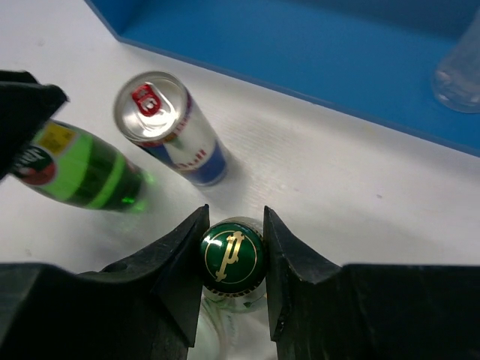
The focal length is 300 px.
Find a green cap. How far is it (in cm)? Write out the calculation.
Location: (238, 258)
Opposite edges: (202, 259), (265, 259)
Apparent span = 265 - 202 = 63 px
Real span: about 1.8 cm
Depth = focal length * real span / apparent span = 300 * 1.8 / 63 = 8.6 cm
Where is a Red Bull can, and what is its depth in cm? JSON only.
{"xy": [157, 114], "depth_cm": 19.1}
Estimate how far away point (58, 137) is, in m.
0.230
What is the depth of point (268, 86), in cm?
32.7
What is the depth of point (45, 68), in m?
0.390
